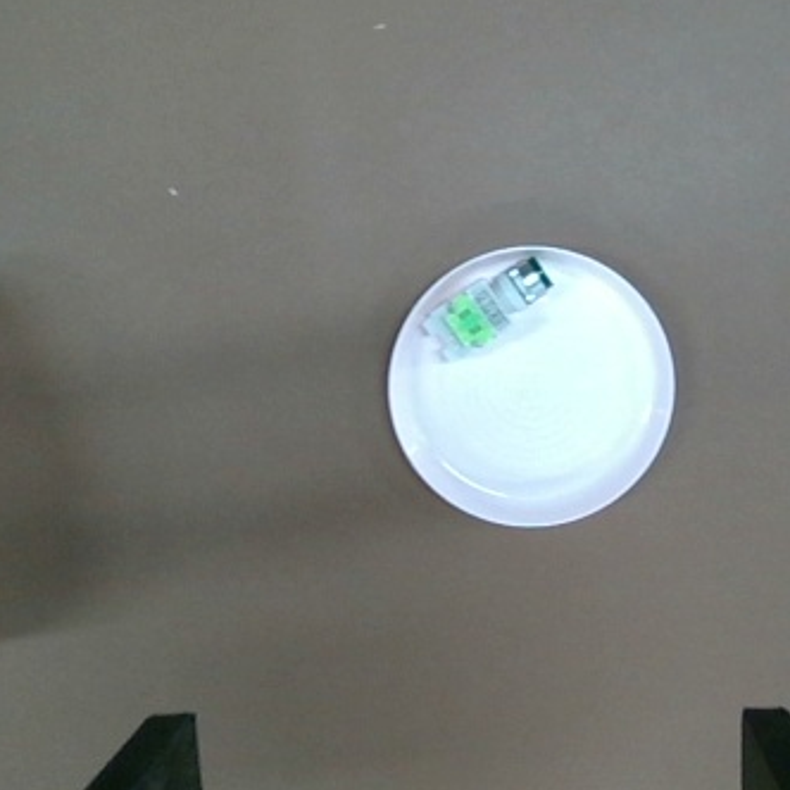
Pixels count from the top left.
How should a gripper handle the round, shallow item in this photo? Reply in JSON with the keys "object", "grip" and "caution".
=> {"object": "white plate", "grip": "pinch the rim gently and keep it level", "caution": "avoid tilting it, as the small item on it could slide off"}
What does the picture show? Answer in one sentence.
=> A round white plate sits on a plain grey-brown surface with a small clear, green and silver item near its upper-left edge, and dark gripper tips show at the bottom corners.
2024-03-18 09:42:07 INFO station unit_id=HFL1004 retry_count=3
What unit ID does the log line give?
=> HFL1004
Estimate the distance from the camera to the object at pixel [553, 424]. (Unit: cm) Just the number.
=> 61.7
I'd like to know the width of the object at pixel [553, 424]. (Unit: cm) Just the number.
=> 18.7
